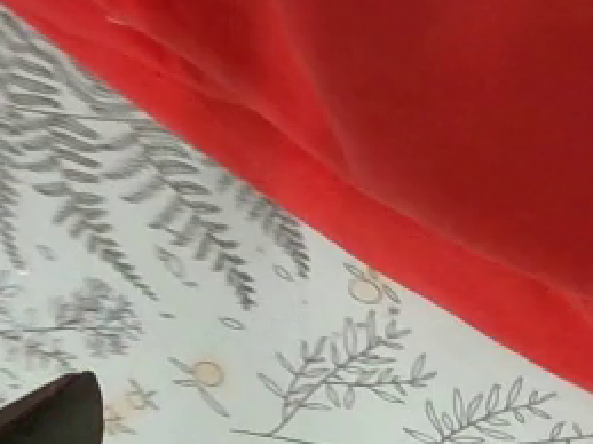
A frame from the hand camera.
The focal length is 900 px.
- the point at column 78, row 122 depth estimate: 0.24 metres
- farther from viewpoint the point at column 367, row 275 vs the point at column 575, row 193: the point at column 367, row 275
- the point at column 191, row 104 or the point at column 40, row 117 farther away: the point at column 40, row 117
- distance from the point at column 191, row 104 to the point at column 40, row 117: 0.05 metres
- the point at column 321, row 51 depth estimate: 0.15 metres
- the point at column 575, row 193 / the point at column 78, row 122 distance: 0.14 metres
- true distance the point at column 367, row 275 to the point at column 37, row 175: 0.09 metres
